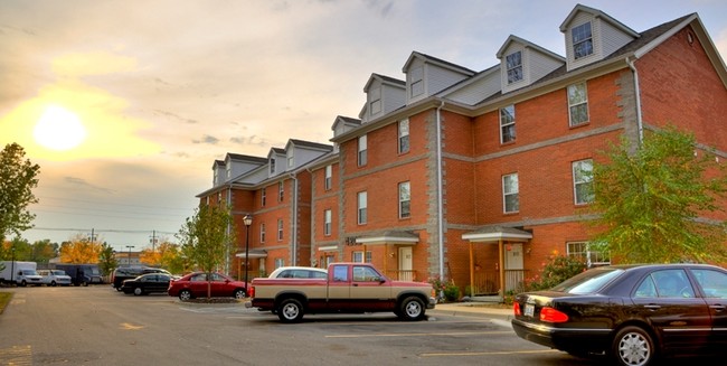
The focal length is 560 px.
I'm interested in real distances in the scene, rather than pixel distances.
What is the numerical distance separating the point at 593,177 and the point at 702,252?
3.76 m

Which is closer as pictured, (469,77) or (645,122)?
(645,122)

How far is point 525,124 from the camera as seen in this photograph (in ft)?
77.3

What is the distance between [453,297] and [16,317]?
15.6 meters

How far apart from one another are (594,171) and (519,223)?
6457mm

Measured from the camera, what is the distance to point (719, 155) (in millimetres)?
23656

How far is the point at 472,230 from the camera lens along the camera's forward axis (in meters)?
24.7

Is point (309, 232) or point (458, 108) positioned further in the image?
point (309, 232)

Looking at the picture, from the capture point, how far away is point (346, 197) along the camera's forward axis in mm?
30578

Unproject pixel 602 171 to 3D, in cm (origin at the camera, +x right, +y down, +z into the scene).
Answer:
(716, -34, 1667)

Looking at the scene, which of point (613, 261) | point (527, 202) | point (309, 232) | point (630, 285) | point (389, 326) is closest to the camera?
point (630, 285)

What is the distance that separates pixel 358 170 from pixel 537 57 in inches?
423

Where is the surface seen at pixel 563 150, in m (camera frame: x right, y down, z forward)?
(7.83, -1.27, 21.80)

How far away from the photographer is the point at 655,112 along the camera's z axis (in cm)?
2044

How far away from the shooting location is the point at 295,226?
40875mm

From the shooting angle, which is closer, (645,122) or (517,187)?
(645,122)

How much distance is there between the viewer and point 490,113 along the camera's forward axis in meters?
25.2

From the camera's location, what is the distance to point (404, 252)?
2631cm

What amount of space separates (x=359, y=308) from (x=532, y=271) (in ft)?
30.1

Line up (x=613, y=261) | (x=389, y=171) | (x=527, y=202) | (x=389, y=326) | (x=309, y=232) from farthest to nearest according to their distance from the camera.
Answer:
1. (x=309, y=232)
2. (x=389, y=171)
3. (x=527, y=202)
4. (x=613, y=261)
5. (x=389, y=326)

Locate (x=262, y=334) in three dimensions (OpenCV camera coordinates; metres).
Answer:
(-2.32, 3.46, 12.73)

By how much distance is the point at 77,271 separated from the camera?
56.2 m

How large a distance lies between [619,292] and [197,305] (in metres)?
20.5
